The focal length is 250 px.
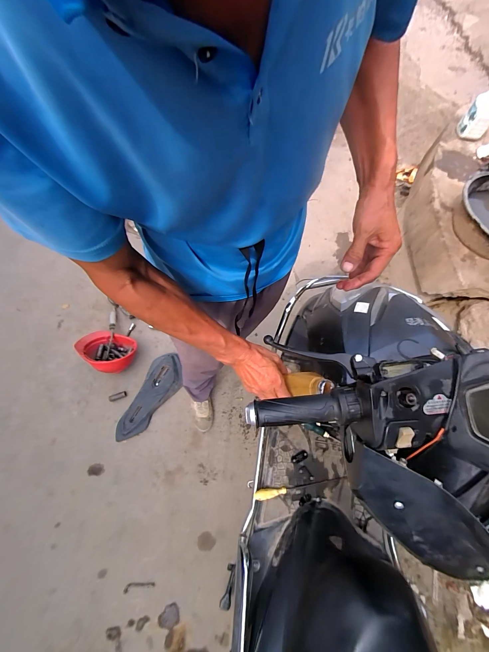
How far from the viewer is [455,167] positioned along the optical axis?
1.317 meters

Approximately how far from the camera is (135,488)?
106.5cm

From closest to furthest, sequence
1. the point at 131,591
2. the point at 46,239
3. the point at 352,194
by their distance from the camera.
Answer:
the point at 46,239, the point at 131,591, the point at 352,194

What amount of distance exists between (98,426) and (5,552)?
51.1cm

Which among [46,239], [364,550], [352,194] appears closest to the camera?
[46,239]

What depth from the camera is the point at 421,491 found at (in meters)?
0.308

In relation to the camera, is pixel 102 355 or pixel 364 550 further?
pixel 102 355

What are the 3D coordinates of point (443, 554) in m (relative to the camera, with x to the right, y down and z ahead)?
(0.268, 0.307, 0.340)

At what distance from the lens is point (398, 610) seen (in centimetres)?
47.5

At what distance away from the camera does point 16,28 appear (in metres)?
0.140

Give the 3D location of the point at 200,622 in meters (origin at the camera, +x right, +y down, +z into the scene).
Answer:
(-0.162, 1.098, 0.938)

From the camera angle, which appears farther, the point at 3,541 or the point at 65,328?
the point at 65,328

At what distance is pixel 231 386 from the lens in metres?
1.287

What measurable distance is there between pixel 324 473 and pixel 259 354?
0.616m

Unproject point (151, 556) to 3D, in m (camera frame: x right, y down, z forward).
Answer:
(-0.373, 0.922, 1.012)

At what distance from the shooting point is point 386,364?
335 mm

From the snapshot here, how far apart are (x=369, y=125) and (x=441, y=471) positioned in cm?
58.3

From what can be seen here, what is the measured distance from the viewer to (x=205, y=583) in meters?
0.976

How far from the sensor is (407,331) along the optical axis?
0.533 m

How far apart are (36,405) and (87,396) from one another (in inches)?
7.75

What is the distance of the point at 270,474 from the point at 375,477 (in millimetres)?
608

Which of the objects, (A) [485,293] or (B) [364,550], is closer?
(B) [364,550]

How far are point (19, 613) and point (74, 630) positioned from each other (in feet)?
0.716
